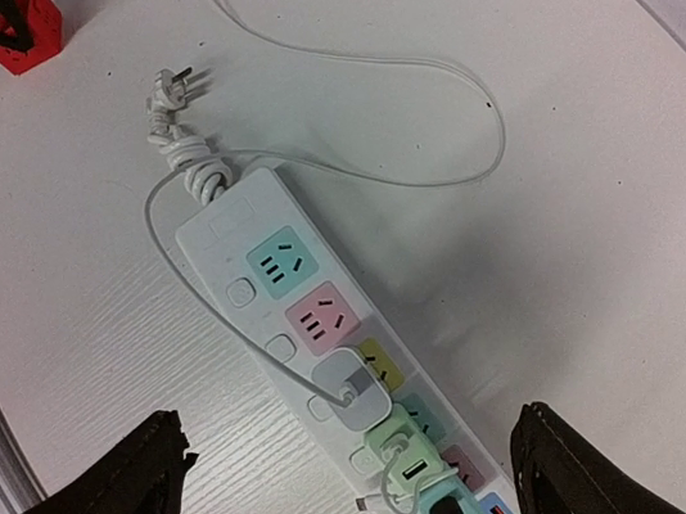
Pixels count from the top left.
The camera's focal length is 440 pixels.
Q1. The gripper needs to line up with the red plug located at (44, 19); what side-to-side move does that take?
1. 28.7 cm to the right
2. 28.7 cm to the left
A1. 2

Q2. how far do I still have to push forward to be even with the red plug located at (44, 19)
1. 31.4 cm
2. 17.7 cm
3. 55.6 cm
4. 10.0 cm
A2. 1

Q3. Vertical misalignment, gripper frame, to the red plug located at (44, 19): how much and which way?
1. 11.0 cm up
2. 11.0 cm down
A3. 1

